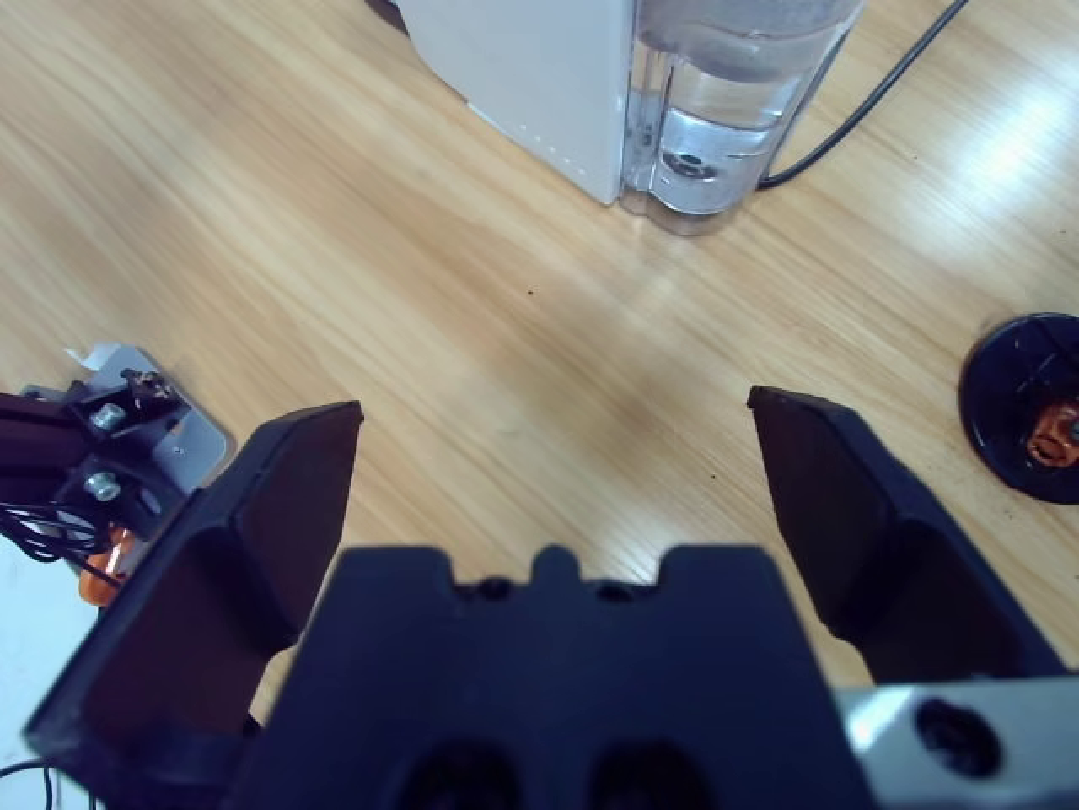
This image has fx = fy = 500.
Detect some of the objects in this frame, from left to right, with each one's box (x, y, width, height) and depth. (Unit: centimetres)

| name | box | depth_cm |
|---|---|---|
| white coffee machine | [396, 0, 469, 233] | 23.1 |
| round black plastic base | [959, 314, 120, 189] | 28.0 |

